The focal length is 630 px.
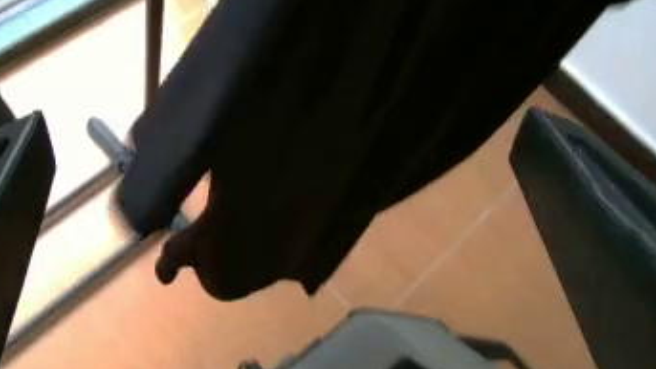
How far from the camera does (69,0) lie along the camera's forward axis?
139.8 cm

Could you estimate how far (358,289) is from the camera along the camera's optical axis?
4.459 ft

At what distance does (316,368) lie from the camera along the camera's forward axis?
102.6 centimetres

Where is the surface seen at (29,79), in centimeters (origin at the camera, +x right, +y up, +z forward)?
(-68.9, 24.4, 134.6)

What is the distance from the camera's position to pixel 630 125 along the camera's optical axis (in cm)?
160.2

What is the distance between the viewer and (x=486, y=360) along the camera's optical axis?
111.5cm

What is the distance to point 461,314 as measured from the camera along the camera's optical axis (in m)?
1.40

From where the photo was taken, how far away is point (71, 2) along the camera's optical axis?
54.95 inches

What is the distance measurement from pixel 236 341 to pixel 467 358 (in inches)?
17.45

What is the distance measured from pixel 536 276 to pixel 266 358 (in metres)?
0.65

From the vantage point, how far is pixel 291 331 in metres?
1.29

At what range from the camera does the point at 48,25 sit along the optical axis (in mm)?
1365

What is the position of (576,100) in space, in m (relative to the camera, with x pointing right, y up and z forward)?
(0.613, 0.214, 1.644)

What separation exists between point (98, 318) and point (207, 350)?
22.6 cm

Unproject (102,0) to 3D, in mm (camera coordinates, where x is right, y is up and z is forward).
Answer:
(-553, 452, 1445)
